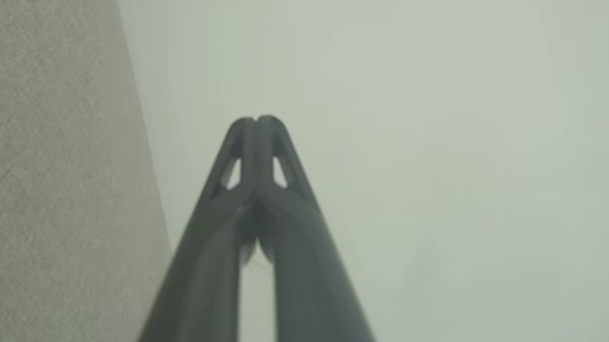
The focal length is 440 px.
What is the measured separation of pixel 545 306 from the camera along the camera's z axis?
0.891 m

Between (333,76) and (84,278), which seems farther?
(333,76)

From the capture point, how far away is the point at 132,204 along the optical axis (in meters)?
0.398

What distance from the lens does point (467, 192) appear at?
74.2cm

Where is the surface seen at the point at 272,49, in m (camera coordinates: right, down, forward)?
(-0.046, -0.173, 0.608)

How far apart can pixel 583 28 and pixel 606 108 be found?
0.137 meters

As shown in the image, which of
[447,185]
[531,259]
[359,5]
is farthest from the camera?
[531,259]

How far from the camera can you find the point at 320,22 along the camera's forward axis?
59.0 cm

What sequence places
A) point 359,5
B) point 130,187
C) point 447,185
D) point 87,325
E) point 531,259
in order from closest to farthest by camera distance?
point 87,325 < point 130,187 < point 359,5 < point 447,185 < point 531,259

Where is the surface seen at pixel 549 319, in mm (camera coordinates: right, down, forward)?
(458, 276, 909)

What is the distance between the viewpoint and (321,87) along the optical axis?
25.28 inches

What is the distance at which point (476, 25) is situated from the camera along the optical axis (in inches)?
23.02

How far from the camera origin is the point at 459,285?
2.813ft

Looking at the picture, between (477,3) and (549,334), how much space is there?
2.232ft

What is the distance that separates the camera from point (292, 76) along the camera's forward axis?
2.069 feet

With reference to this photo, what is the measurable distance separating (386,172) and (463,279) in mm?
278

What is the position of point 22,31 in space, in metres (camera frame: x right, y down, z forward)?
(-0.153, -0.075, 0.220)

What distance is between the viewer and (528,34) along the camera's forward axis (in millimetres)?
591

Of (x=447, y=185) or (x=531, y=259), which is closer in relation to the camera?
(x=447, y=185)

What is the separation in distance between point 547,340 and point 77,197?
932 mm

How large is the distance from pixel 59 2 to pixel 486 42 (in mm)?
531

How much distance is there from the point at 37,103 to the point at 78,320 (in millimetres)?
153

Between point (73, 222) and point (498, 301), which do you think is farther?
point (498, 301)
